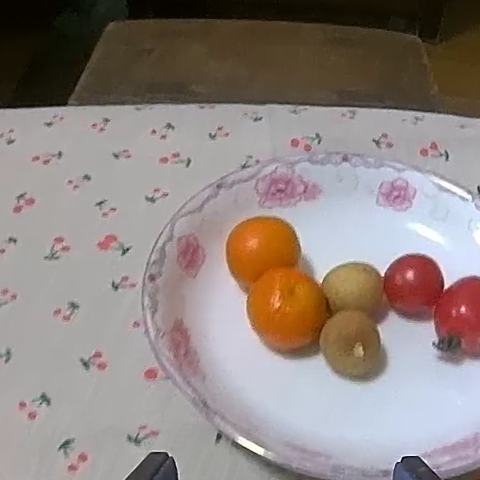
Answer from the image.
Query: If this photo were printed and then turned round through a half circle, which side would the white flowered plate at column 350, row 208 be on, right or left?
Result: left
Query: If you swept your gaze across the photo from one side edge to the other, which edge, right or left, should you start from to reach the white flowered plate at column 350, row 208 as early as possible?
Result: right
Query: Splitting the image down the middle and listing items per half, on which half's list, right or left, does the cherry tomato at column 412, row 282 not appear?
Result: left
